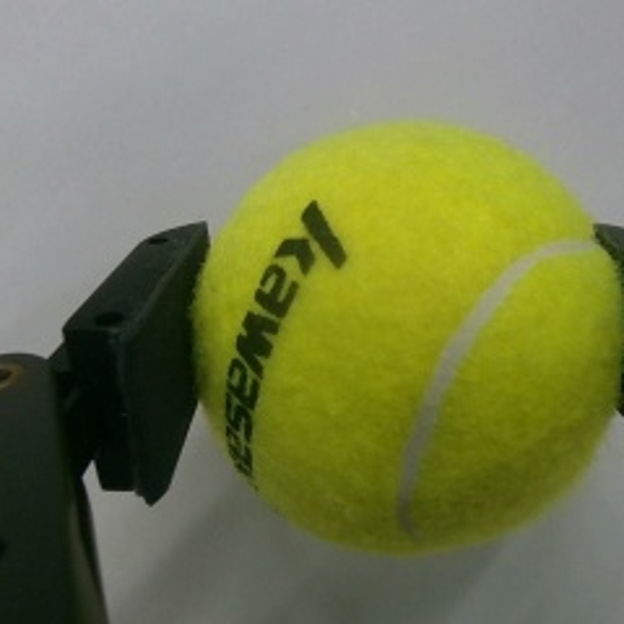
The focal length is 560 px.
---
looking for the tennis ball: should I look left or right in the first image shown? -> Right.
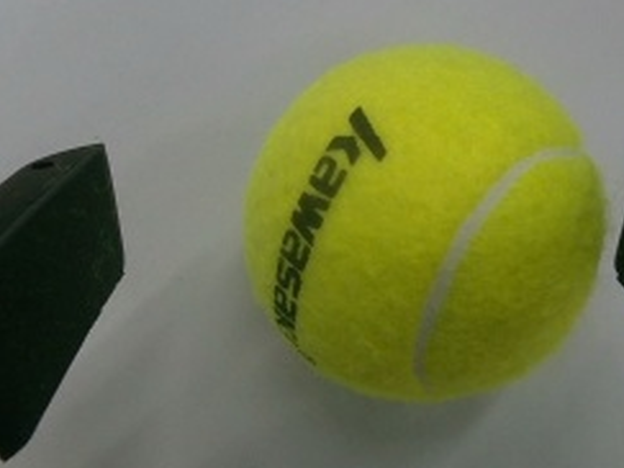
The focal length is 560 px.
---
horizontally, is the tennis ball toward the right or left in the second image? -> Right.
